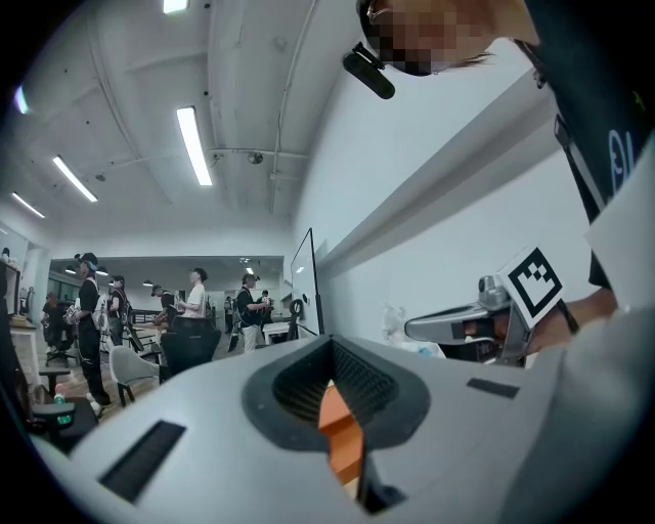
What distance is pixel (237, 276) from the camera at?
4.47 m
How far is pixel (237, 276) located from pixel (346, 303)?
4.37 m
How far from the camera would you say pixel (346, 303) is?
1.31 m
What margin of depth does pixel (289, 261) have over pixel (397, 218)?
2.40 m
